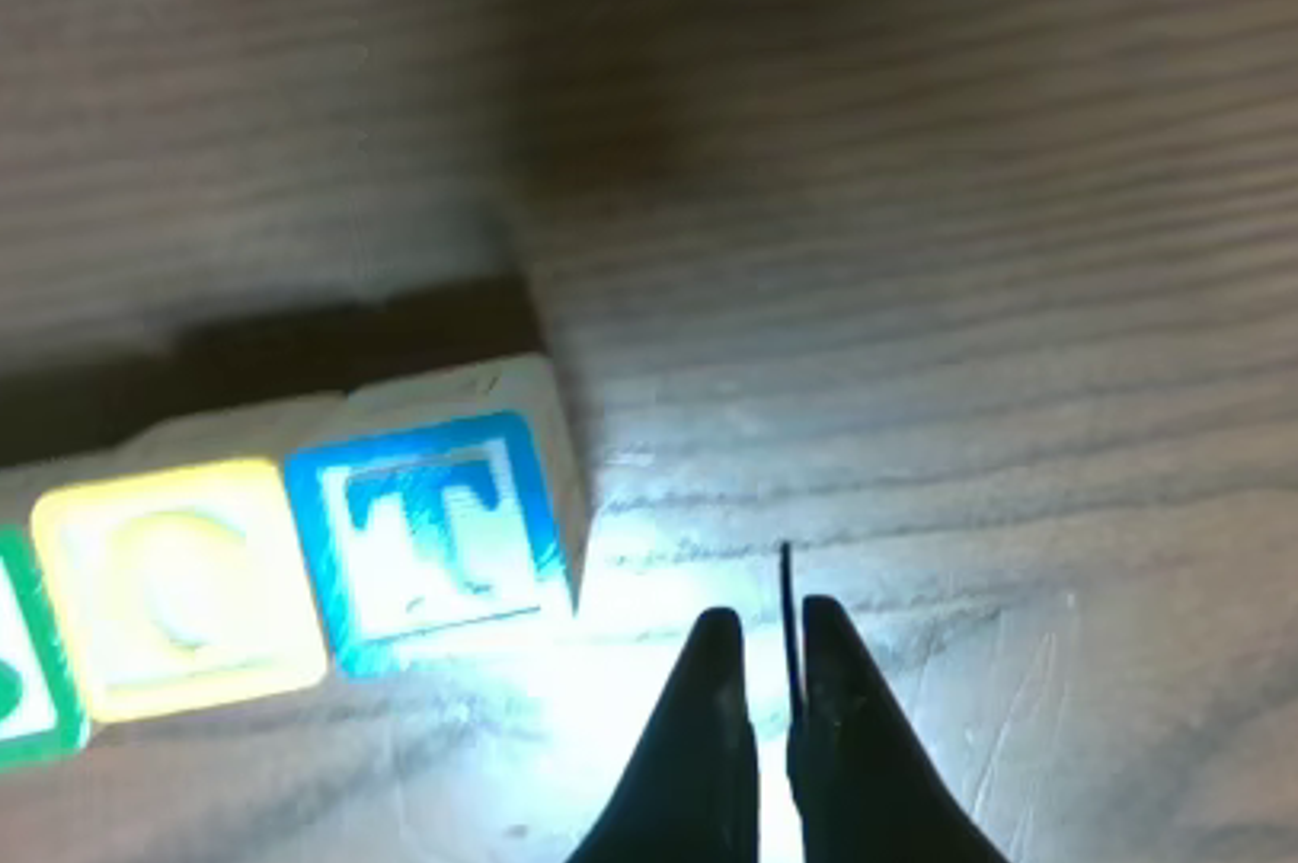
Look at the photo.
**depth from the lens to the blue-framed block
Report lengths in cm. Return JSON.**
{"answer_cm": 12.4}

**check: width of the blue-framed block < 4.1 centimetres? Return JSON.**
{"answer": true}

